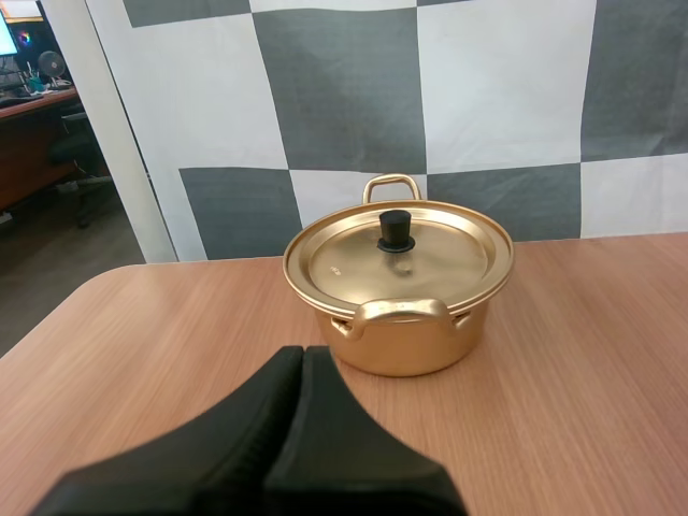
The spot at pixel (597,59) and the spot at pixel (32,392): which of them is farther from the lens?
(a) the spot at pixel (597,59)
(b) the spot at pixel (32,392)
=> a
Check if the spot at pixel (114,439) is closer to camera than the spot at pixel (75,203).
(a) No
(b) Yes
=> b
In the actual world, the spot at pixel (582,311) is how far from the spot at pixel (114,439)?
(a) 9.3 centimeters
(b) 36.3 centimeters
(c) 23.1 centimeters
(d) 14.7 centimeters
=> b
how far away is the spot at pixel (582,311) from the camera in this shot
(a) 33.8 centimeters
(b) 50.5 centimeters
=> a
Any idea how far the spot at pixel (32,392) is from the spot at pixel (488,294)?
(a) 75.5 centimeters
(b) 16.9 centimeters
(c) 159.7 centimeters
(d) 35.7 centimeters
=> d
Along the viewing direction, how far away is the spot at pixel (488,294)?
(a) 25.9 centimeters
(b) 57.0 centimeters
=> a
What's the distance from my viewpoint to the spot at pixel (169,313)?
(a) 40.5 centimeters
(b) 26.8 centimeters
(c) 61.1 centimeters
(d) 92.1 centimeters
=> a
